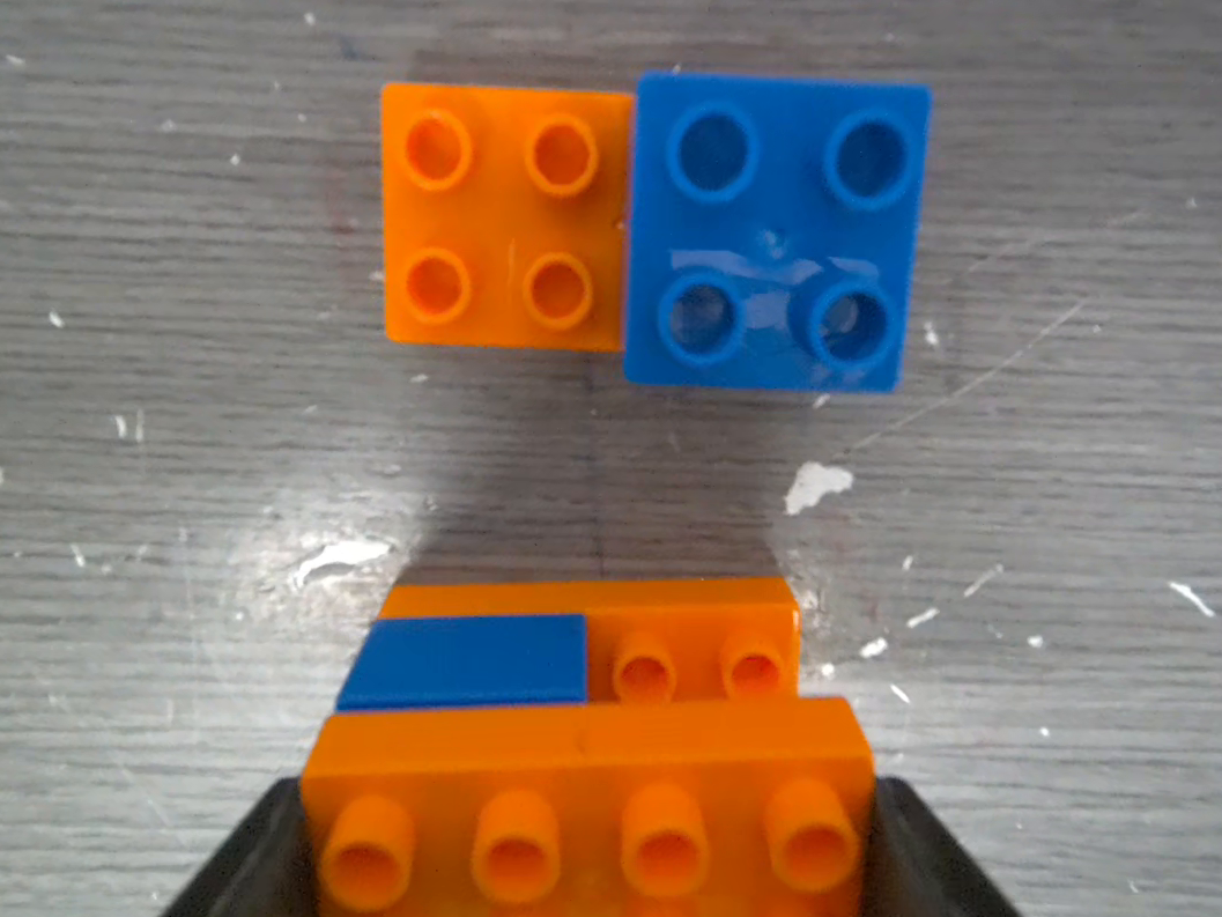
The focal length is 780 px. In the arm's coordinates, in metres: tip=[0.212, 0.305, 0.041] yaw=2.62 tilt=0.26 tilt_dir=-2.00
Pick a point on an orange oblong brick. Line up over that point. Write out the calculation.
Orange oblong brick: pixel (591, 745)
Where the gripper would land: (616, 814)
Offset right in the picture ≈ -0.003 m
Offset up in the picture ≈ 0.015 m
Picture right, in the arm's axes = (cos(yaw), sin(yaw)) = (cos(2.62), sin(2.62)) = (-0.867, 0.498)
Picture up, in the arm's axes = (-sin(yaw), cos(yaw)) = (-0.498, -0.867)
Move = offset right × picture right + offset up × picture up = -0.003 × (-0.867, 0.498) + 0.015 × (-0.498, -0.867) = (-0.005, -0.014) m
New position = tip + move = (0.212, 0.305) + (-0.005, -0.014) = (0.207, 0.291) m
Distance to move = √((-0.005)² + (-0.014)²) = 0.015 m
Lined up before the move (within 0.02 m)? 0.015 < 0.02, so yes
